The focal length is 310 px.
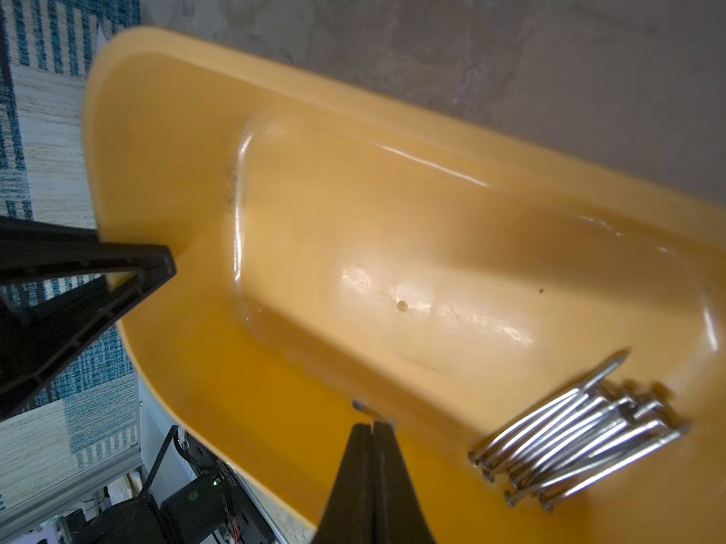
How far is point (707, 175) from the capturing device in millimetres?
108

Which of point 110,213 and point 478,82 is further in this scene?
point 478,82

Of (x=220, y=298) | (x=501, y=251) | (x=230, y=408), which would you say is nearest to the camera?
(x=501, y=251)

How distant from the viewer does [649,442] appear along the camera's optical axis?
0.12 m

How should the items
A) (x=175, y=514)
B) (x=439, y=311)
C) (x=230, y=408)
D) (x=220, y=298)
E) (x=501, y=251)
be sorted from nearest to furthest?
(x=501, y=251) → (x=439, y=311) → (x=230, y=408) → (x=220, y=298) → (x=175, y=514)

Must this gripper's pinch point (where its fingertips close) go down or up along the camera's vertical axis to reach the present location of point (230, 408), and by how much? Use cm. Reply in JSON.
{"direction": "down", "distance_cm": 1.9}

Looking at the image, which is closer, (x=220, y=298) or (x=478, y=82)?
(x=478, y=82)

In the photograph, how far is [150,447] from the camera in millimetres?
586

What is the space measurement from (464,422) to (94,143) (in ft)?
0.64

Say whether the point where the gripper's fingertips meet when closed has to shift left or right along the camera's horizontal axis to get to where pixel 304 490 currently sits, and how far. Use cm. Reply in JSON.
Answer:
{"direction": "left", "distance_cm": 3.0}

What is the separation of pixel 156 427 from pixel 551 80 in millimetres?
682

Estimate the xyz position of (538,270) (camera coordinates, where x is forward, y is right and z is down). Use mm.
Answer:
(122, 71, -1)

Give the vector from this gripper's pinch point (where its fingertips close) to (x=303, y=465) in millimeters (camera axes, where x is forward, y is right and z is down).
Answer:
(56, -32, 39)

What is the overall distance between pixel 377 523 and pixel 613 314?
111mm

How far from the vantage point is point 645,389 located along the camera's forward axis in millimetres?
117

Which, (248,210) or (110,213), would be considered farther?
(248,210)

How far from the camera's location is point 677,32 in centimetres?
10.7

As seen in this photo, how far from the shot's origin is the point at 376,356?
0.566 ft

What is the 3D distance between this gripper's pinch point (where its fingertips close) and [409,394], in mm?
77

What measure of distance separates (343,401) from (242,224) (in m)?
0.11

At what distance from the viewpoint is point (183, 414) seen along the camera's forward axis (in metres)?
0.16

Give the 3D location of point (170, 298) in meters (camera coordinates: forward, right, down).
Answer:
(0.167, -0.103, 0.013)

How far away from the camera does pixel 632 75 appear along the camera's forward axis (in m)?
0.12

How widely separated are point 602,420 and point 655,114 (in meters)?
0.12

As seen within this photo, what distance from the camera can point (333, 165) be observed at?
0.15 meters

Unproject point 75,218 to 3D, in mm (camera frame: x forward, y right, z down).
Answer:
(400, -368, -64)

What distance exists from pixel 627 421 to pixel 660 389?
17 mm
